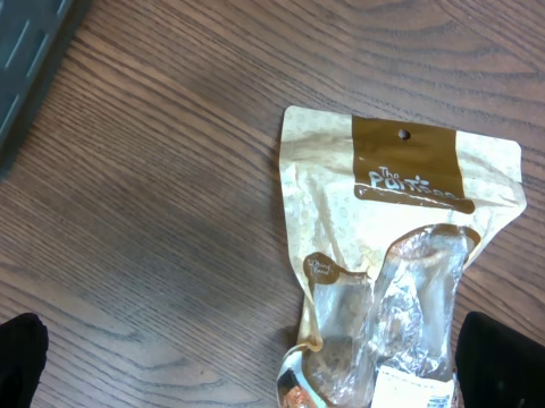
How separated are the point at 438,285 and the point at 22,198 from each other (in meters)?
0.275

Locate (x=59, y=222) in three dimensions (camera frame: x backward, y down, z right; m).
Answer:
(-0.240, 0.013, -0.146)

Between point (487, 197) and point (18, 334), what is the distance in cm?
24.6

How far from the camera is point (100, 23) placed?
230 millimetres

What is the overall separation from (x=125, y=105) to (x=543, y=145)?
0.911ft

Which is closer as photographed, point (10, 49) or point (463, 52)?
point (10, 49)

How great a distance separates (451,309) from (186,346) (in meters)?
0.173

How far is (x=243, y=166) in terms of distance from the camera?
246 mm

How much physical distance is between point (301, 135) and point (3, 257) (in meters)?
0.221

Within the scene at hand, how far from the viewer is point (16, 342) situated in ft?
0.250

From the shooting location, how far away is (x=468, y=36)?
24.8 cm

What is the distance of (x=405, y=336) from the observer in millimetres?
232

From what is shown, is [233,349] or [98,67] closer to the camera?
[98,67]

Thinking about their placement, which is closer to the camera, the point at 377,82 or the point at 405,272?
the point at 405,272

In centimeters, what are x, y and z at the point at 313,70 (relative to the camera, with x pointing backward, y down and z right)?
(-24.3, -8.7, 2.6)

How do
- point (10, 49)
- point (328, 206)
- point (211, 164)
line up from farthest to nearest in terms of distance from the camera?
point (211, 164)
point (328, 206)
point (10, 49)

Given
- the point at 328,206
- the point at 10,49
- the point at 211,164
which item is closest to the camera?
the point at 10,49

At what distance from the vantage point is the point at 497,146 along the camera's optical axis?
255mm

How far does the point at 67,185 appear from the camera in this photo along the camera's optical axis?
0.238m

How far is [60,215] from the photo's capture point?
0.240 meters

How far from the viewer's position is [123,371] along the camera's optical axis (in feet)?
0.830

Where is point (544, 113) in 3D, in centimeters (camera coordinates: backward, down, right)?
(-25.6, -5.9, 17.8)

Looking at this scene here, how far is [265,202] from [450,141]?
0.127 meters
